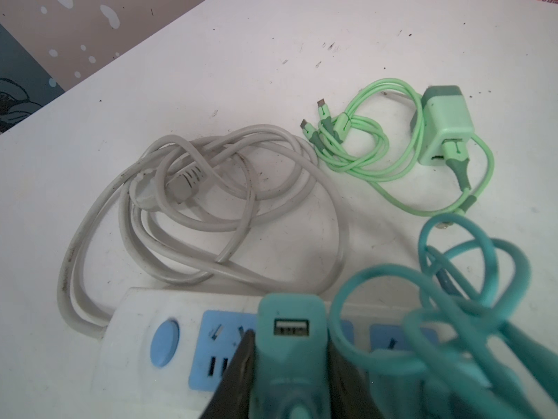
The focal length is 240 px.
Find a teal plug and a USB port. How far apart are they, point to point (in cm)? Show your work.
Teal plug: pixel (290, 386), depth ~ 6.9 cm
USB port: pixel (286, 328), depth ~ 7.8 cm
Offset in the image plane ~ 1.2 cm
Depth offset = 7.8 - 6.9 = 0.9 cm
Straight-line distance = sqrt(offset in the image plane**2 + depth offset**2) = sqrt(1.2**2 + 0.9**2) = 1.5 cm
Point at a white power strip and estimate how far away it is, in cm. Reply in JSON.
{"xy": [127, 379], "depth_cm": 10.9}
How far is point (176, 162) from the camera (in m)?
0.194
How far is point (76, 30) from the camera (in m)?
0.316
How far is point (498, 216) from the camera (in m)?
0.176
